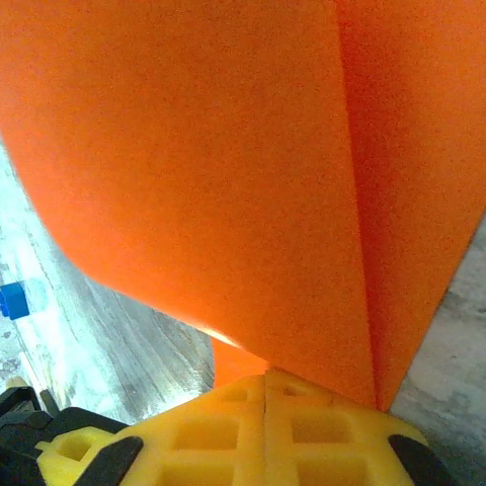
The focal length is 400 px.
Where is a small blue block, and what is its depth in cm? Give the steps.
Position in the image: (11, 299)
Edge pixels: (7, 285), (16, 318)
Size in the image = sqrt((16 - 7)^2 + (318 - 285)^2) = 34 px
Actual size ≈ 3.9 cm
Depth = focal length * actual size / size in the image = 400 * 3.9 / 34 = 45.9 cm
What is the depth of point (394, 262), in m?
0.061
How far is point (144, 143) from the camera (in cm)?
10.4
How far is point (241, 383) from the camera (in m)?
0.084
